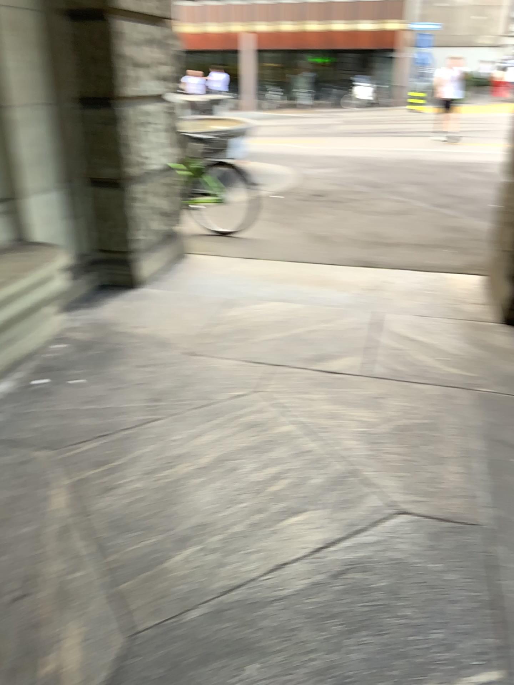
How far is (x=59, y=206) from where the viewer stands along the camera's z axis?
366cm

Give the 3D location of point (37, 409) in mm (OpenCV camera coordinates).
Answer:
(-1008, 344, 2646)

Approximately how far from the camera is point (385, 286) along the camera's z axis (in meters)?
4.25

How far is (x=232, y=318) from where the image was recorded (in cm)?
366

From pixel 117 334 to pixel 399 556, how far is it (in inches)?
84.4

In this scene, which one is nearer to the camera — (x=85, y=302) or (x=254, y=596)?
(x=254, y=596)

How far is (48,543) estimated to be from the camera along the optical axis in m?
1.90

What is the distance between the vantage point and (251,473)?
225 centimetres

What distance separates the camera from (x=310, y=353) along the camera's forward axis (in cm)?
321

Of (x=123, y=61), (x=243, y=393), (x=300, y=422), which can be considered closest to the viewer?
(x=300, y=422)

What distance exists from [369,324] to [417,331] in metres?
0.30

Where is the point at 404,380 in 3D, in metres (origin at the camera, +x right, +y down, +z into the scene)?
(0.76, 0.23, 2.92)

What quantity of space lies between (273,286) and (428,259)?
1441 mm

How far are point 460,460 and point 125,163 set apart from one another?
9.56 feet

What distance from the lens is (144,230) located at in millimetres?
4180

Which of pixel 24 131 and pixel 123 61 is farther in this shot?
pixel 123 61

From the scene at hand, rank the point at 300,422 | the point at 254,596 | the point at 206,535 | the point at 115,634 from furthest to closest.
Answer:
the point at 300,422, the point at 206,535, the point at 254,596, the point at 115,634

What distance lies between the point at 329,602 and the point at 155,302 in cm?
260

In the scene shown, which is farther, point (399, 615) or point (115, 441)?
point (115, 441)

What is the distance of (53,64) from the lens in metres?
3.43

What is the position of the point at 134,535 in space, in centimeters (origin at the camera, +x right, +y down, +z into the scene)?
(-41, 68, 194)

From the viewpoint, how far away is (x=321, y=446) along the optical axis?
2.40 m

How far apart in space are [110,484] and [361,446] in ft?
3.37
